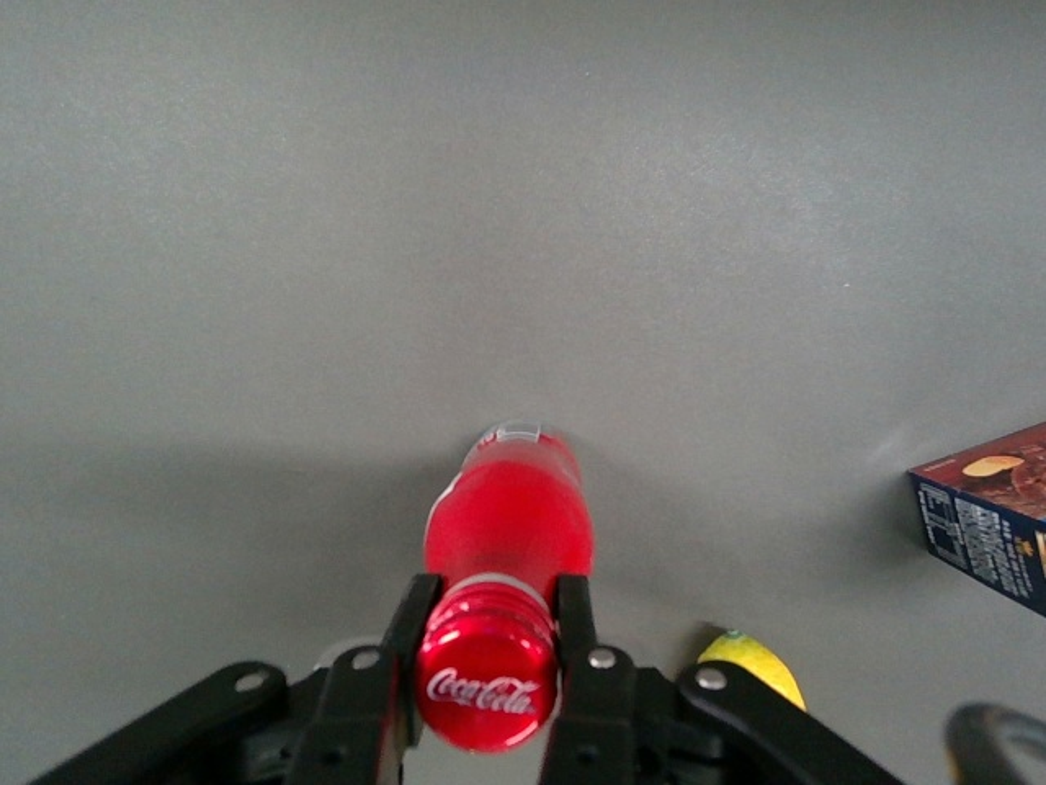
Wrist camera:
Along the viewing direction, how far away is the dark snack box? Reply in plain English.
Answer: Its depth is about 25.0 centimetres.
